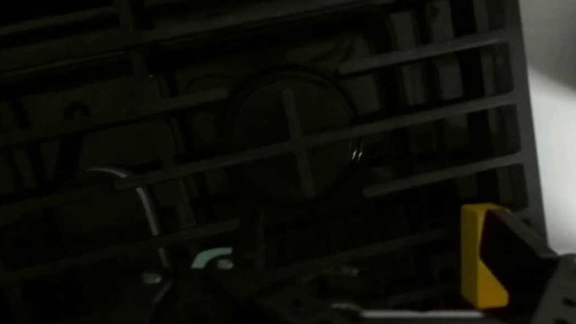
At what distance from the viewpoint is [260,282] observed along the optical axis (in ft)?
0.35

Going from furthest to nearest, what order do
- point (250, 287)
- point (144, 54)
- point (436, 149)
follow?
point (436, 149) → point (144, 54) → point (250, 287)

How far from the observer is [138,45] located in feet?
1.00

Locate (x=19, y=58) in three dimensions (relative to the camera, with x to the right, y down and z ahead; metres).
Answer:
(-0.193, -0.074, 0.299)

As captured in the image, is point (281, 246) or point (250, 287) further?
point (281, 246)

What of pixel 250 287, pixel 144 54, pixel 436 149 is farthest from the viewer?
pixel 436 149

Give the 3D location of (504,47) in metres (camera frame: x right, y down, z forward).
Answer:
(0.172, -0.091, 0.323)

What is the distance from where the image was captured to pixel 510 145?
1.123 feet

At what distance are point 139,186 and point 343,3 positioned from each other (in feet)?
0.69

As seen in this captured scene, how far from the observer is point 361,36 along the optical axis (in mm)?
362

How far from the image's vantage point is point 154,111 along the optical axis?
0.31 meters

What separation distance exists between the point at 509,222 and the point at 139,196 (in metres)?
0.29

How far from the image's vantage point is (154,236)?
0.33m

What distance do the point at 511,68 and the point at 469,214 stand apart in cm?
12.1

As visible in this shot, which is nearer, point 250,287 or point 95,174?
point 250,287

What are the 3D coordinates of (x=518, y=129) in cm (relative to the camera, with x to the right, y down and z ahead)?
(18.8, -2.6, 32.9)

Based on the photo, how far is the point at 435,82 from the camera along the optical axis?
0.37 meters

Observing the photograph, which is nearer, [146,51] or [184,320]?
[184,320]

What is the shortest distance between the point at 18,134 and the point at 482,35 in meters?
0.36

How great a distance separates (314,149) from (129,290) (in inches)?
9.24

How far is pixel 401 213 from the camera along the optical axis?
369 mm

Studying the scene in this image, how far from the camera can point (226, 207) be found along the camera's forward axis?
363 millimetres

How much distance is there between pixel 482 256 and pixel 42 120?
353 mm
